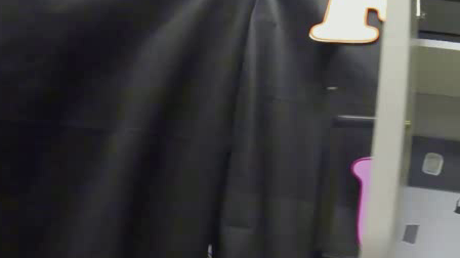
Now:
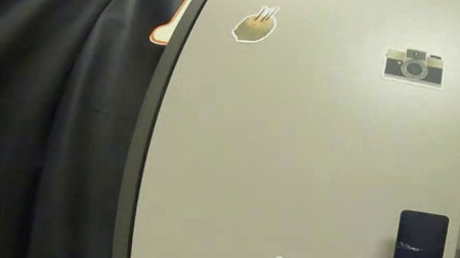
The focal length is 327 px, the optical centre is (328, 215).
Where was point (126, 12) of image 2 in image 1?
[272, 12]
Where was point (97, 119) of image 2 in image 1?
[275, 106]
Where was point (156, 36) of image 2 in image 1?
[316, 34]
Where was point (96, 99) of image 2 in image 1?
[270, 89]
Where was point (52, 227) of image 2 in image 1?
[244, 197]
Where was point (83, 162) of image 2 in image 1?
[268, 142]
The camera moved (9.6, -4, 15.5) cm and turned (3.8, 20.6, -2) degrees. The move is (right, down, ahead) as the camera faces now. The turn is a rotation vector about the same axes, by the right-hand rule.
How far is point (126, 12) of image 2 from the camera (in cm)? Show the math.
Same point in image 1: (272, 12)
Lens distortion: too large to triangulate
Depth ≈ 52.8 cm
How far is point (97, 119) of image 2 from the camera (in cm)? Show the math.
Same point in image 1: (275, 106)
Lens distortion: too large to triangulate
Depth ≈ 53.1 cm
